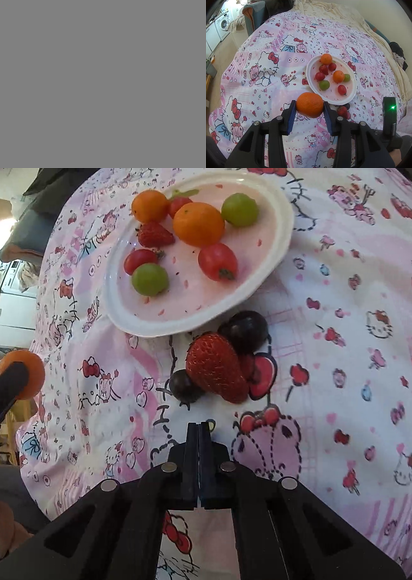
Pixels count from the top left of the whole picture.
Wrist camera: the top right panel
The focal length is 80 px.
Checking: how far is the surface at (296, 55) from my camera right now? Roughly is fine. Around 27 centimeters.
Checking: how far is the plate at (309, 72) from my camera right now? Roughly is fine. Around 25 centimeters.
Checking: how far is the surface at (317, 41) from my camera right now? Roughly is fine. Around 35 centimeters.
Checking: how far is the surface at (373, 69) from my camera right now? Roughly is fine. Around 34 centimeters.
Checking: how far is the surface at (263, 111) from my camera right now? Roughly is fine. Around 17 centimeters.
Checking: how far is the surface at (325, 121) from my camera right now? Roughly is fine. Around 20 centimeters.
